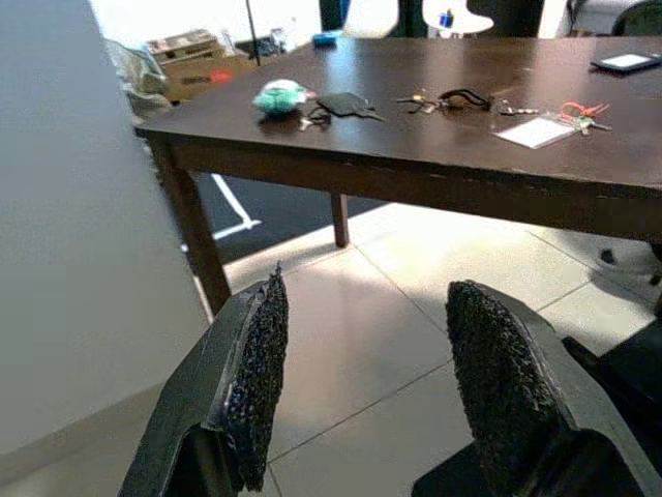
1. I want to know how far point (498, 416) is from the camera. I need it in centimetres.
Roughly 8.1cm.
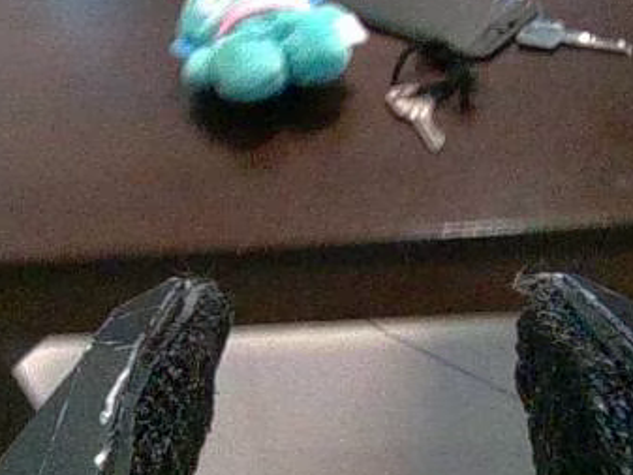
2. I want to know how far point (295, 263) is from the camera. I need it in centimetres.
Roughly 29.1cm.
